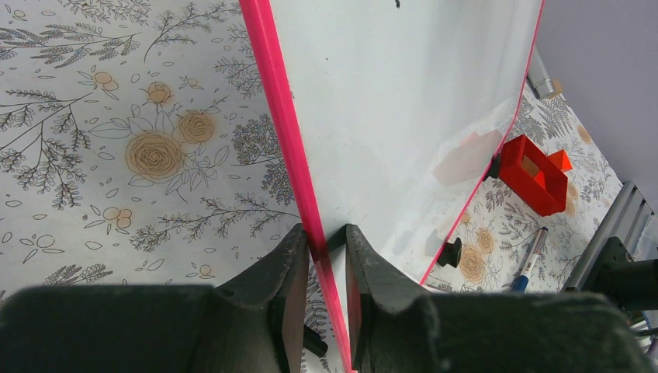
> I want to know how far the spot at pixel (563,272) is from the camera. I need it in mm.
441
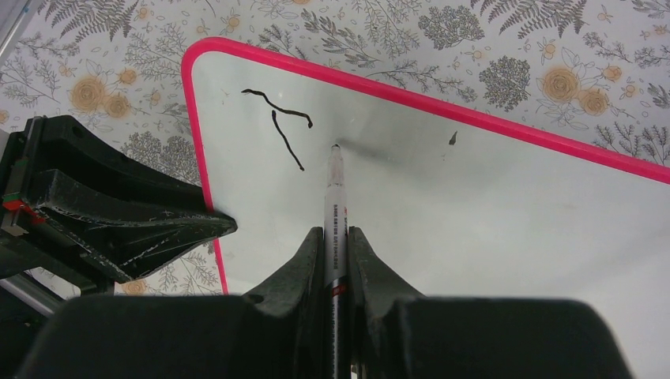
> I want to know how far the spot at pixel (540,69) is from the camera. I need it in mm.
383
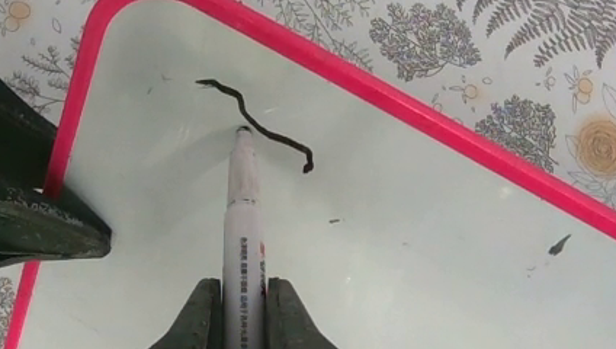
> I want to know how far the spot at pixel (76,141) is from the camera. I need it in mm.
192
